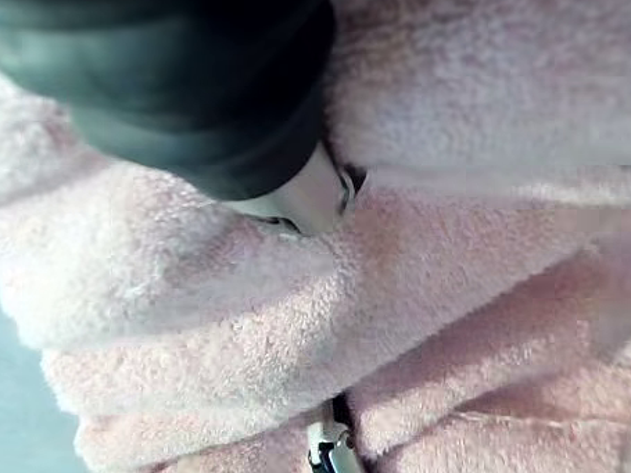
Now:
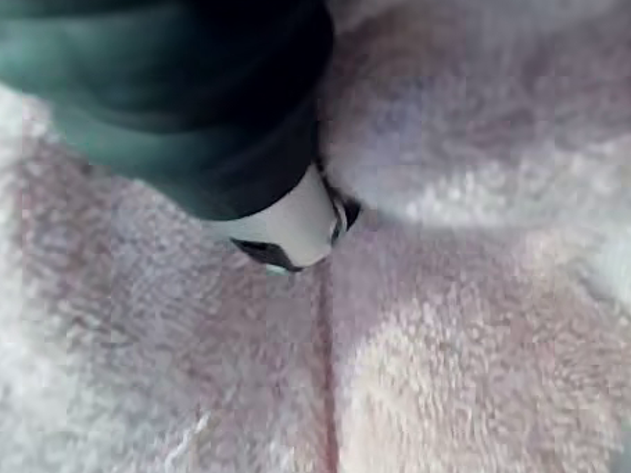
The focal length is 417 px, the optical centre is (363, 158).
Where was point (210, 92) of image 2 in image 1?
on the gripper
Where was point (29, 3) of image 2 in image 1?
on the gripper
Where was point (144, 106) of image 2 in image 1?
on the gripper
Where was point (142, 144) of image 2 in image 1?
moved
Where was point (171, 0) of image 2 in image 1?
on the gripper
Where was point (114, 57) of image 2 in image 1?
on the gripper
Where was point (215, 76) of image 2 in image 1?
on the gripper
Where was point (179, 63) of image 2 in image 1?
on the gripper
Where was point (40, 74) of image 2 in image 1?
on the gripper
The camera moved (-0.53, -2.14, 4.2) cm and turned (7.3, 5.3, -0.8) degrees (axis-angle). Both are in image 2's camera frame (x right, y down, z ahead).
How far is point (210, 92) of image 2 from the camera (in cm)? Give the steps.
Same point in image 1: it moves with the camera, so can't triangulate
Depth by eye ≈ 7.3 cm
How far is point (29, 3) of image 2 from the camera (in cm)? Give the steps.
Same point in image 1: it moves with the camera, so can't triangulate
Depth by eye ≈ 4.8 cm
